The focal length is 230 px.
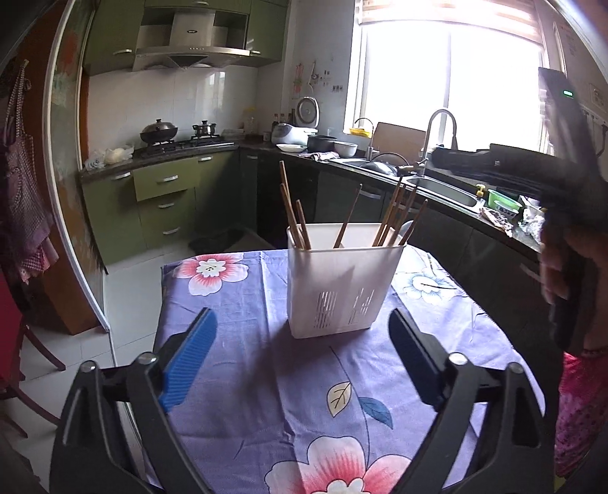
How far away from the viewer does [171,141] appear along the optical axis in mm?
1621

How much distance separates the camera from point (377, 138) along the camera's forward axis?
1.402 m

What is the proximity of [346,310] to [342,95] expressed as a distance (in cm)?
176.5

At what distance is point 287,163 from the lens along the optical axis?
1.365m

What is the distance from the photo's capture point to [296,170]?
4.350 ft

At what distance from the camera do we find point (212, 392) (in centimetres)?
23.7

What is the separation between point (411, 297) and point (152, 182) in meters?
1.591

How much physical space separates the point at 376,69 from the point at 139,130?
2.023 meters

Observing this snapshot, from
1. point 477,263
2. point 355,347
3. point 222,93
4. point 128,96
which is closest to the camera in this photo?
point 355,347

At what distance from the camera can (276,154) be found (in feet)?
4.612

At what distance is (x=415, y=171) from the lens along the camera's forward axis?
1.192 m

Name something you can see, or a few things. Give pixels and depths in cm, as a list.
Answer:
- purple flowered cloth [266,372]: 27.5 cm
- white slotted utensil holder [342,279]: 27.6 cm

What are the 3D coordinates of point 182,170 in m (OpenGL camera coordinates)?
(-0.830, 0.547, -1.411)

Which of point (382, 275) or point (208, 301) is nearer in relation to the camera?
point (382, 275)

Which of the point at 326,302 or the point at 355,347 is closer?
the point at 326,302

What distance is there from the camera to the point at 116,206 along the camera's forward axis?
1.236 meters

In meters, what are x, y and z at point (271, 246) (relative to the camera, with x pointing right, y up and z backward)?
(-0.238, 0.018, -1.839)

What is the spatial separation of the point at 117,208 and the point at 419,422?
1.848 m
